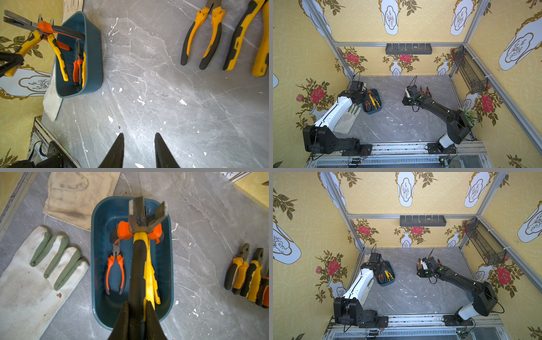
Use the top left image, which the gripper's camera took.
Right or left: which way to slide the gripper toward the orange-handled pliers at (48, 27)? Left, judging by the image.
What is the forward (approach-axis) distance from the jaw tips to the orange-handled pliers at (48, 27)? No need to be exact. Approx. 19cm.
